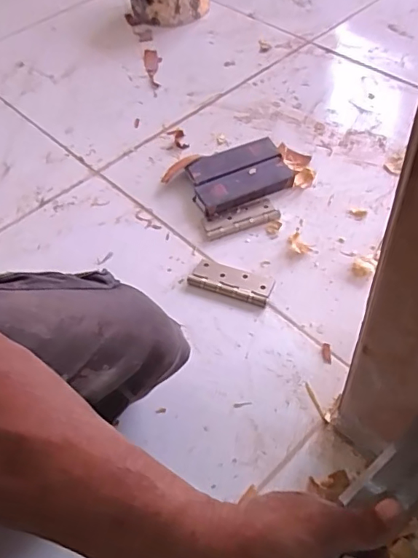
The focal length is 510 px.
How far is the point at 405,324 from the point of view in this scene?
322 mm

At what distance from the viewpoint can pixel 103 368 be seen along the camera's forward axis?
1.423ft

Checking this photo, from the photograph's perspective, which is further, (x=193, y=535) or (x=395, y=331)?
(x=395, y=331)

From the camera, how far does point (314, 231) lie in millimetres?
680

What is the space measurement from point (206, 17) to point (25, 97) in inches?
16.53

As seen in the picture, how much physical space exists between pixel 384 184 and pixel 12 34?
0.872 metres

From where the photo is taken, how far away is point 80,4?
1.221 meters

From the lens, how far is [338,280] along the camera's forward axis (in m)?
0.624

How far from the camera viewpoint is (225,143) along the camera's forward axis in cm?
80.5

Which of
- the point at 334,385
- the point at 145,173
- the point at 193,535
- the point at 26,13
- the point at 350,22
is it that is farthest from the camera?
the point at 26,13

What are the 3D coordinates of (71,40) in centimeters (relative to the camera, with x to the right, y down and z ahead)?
(-29.2, -51.1, 110.2)

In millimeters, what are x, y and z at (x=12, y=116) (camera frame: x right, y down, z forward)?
(-349, -289, 922)

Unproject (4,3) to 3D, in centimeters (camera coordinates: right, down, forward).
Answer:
(-50.0, -67.7, 127.2)

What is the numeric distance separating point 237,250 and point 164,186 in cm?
17.6

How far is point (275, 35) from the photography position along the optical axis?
102.9 centimetres

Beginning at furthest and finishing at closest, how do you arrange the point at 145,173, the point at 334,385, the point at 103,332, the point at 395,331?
the point at 145,173, the point at 334,385, the point at 103,332, the point at 395,331

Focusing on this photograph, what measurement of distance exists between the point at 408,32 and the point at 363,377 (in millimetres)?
845

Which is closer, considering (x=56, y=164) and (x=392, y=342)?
(x=392, y=342)

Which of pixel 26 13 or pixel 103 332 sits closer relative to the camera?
pixel 103 332

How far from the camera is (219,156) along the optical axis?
756 mm

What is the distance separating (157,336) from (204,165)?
363 mm

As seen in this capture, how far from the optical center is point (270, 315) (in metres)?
0.602

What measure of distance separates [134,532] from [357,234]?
0.502 m
